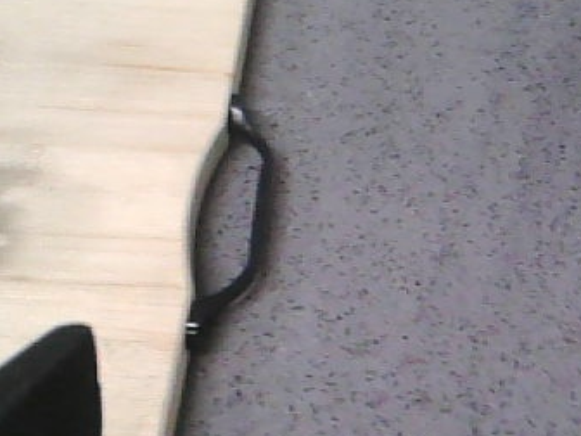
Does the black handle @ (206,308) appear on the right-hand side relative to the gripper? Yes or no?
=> no
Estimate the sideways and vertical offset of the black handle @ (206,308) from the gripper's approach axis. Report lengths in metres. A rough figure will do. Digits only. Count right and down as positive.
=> -0.07, 0.09
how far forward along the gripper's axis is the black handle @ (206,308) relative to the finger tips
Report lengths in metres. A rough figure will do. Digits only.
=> 0.16
